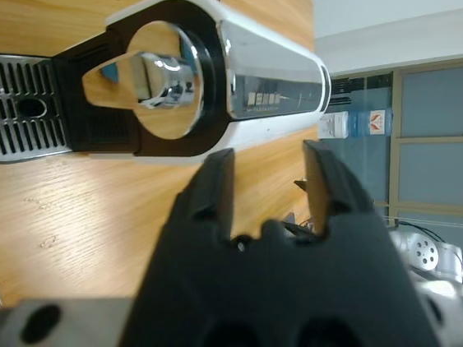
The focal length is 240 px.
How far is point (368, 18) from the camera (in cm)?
159.3
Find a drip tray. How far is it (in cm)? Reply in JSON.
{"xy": [29, 124], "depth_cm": 19.5}
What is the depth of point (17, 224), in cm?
20.9
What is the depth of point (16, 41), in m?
0.201
